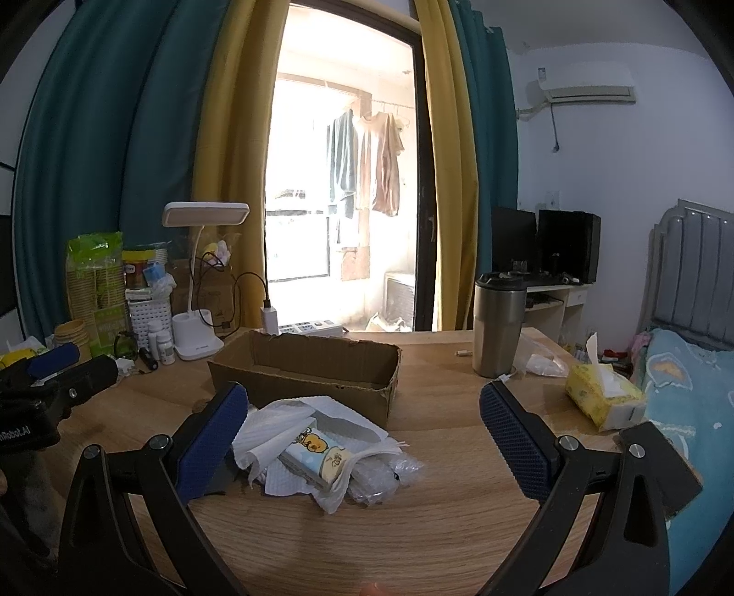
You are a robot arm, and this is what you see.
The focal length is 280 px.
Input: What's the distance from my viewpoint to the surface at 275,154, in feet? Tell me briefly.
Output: 4.8 feet from the camera.
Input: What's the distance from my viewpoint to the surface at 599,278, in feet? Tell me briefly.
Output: 4.7 feet from the camera.
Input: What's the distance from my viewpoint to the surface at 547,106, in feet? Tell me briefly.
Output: 4.8 feet from the camera.
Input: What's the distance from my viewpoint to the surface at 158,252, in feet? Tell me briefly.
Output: 2.0 feet from the camera.
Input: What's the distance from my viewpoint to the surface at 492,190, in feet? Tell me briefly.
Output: 4.7 feet from the camera.
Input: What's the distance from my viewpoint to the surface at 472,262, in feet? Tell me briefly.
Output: 3.6 feet from the camera.
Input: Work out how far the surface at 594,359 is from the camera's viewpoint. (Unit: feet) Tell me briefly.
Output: Approximately 1.0 feet.
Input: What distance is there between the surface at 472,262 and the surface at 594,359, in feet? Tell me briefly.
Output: approx 2.8 feet
